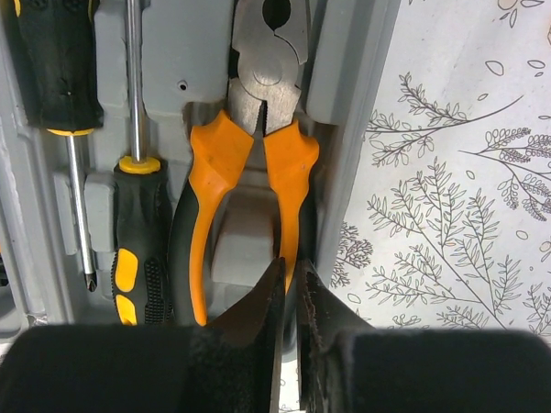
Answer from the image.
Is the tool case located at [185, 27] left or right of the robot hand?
Left

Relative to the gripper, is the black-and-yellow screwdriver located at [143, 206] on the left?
Yep

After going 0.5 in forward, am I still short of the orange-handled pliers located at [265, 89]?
Yep

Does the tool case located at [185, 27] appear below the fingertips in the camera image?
Nope

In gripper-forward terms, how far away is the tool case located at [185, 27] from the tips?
36 mm

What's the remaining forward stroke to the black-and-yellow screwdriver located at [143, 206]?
8 mm

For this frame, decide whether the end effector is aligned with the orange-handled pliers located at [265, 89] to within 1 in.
Nope

